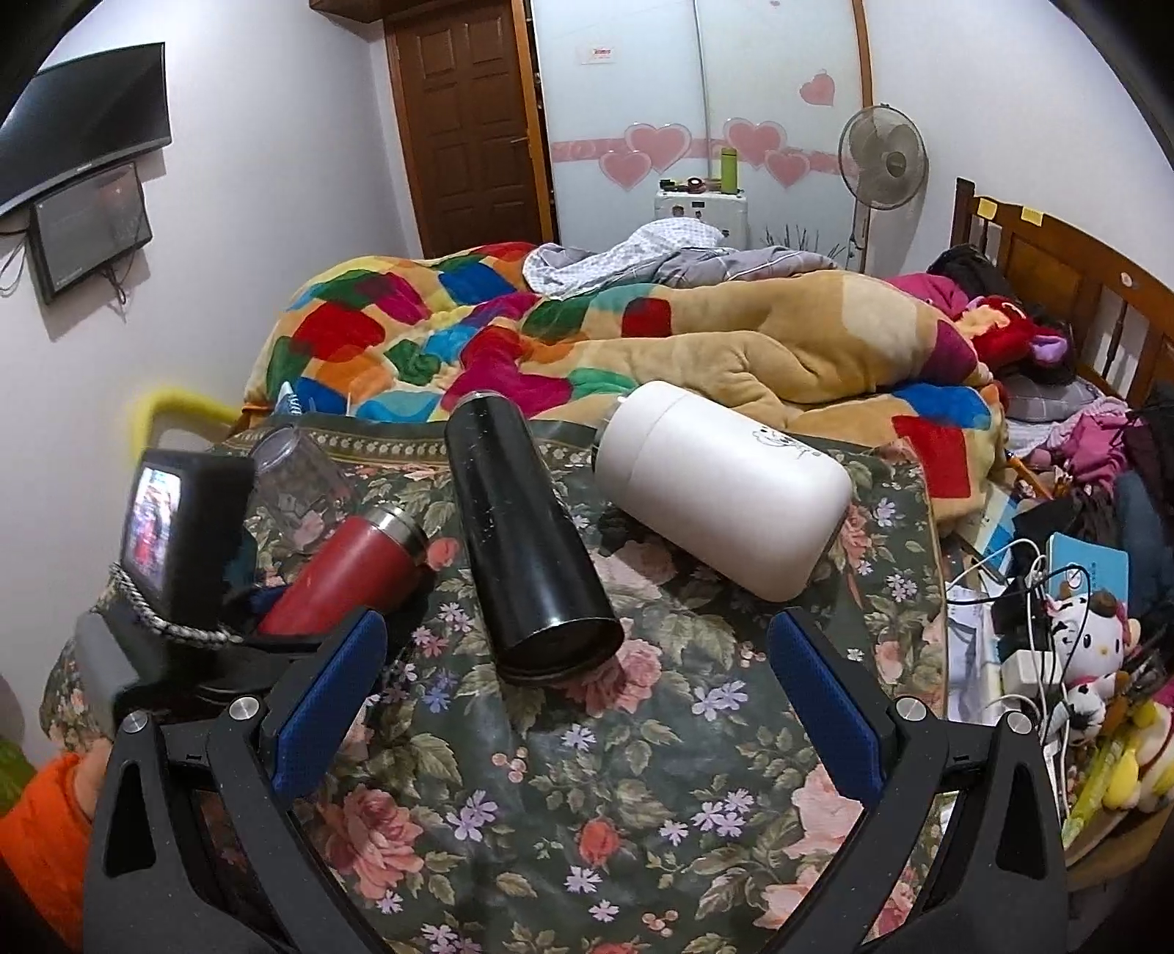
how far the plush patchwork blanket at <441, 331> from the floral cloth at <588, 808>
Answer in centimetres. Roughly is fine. 80 cm
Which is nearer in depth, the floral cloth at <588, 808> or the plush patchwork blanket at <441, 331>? the floral cloth
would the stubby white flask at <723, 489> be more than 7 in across no
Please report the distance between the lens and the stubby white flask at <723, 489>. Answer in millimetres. 207 mm
